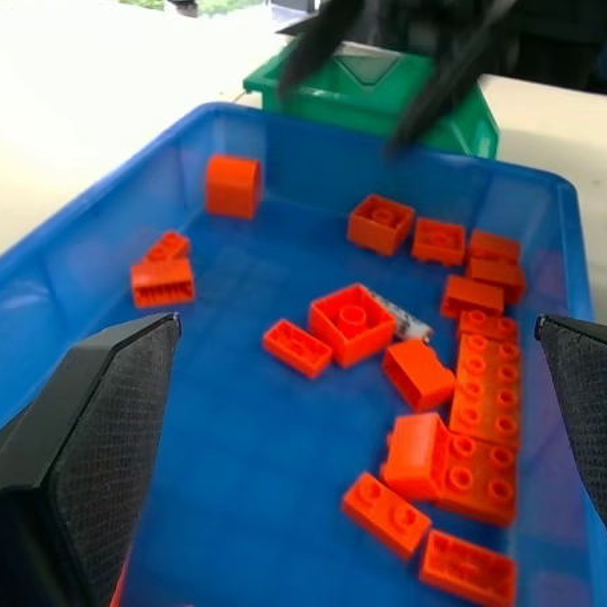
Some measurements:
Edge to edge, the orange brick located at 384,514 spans 1.6 cm.
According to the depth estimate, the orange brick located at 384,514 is 18.9 cm from the camera.
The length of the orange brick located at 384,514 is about 3.1 cm.
